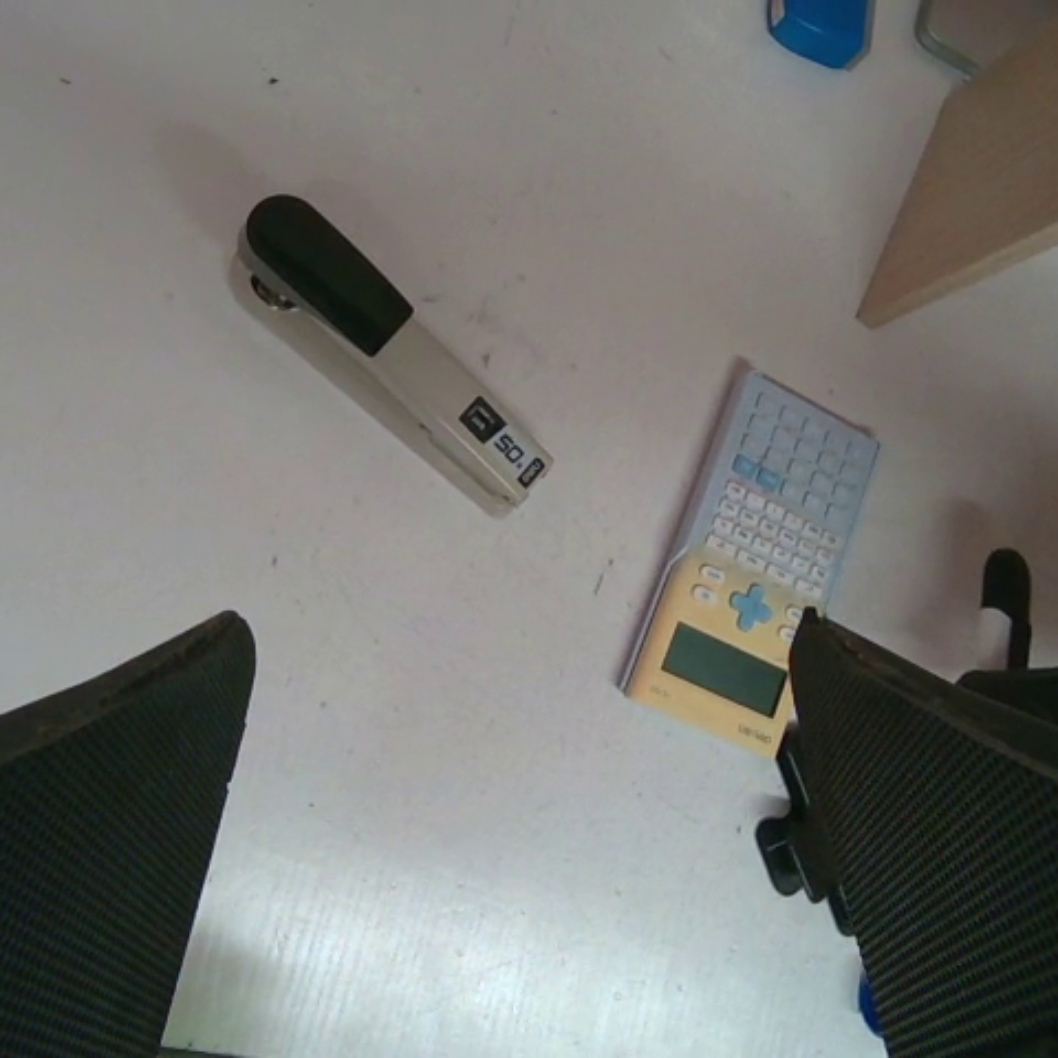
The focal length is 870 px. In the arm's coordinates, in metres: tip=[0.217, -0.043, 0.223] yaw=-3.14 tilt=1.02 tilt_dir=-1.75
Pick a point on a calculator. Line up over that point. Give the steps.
Calculator: pixel (772, 516)
Where the gripper would land: (367, 630)
Gap right in the image ~ 0.179 m
Gap up in the image ~ 0.052 m
Image right, in the arm's axes = (cos(yaw), sin(yaw)) = (cos(-3.14), sin(-3.14)) = (-1.000, -0.002)
Image up, in the arm's axes = (-sin(yaw), cos(yaw)) = (0.002, -1.000)
Move = gap right * image right + gap up * image up = 0.179 * (-1.000, -0.002) + 0.052 * (0.002, -1.000) = (-0.179, -0.052) m
Goal = tip + move = (0.217, -0.043) + (-0.179, -0.052) = (0.038, -0.095) m
Distance to move = sqrt((-0.179)**2 + (-0.052)**2) = 0.186 m
Lined up to begin with (within 0.02 m)? 0.186 >= 0.02, so no
